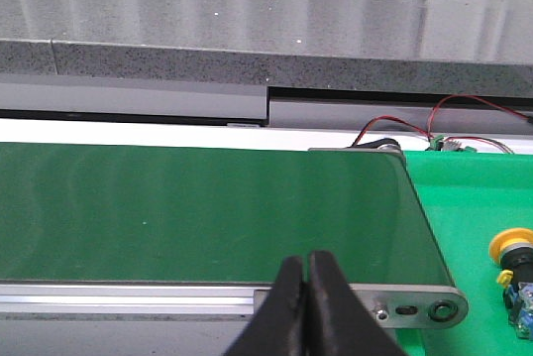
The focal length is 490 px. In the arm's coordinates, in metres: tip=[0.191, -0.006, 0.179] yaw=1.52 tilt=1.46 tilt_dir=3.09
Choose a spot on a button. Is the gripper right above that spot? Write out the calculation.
Button: pixel (530, 281)
Spot straight below the gripper: below the picture
Offset right in the picture ≈ 0.142 m
Offset up in the picture ≈ 0.163 m
Picture right, in the arm's axes = (cos(yaw), sin(yaw)) = (cos(1.52), sin(1.52)) = (0.051, 0.999)
Picture up, in the arm's axes = (-sin(yaw), cos(yaw)) = (-0.999, 0.051)
Move = offset right × picture right + offset up × picture up = 0.142 × (0.051, 0.999) + 0.163 × (-0.999, 0.051) = (-0.156, 0.150) m
Target = tip + move = (0.191, -0.006) + (-0.156, 0.150) = (0.035, 0.144) m
Length of the move = √((-0.156)² + 0.150²) = 0.216 m
Lined up (within 0.02 m)? 0.216 ≥ 0.02, so no
